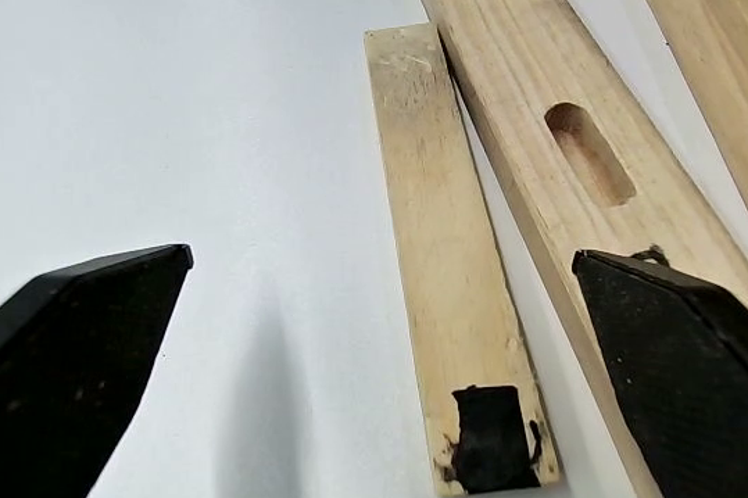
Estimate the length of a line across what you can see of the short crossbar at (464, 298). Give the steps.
Physical size ≈ 13.0 cm
Opposite edges: (415, 26), (500, 490)
Apparent size = sqrt((500 - 415)^2 + (490 - 26)^2) = 472 px
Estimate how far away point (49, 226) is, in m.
0.132
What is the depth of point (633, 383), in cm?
7.4
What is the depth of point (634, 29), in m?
0.148
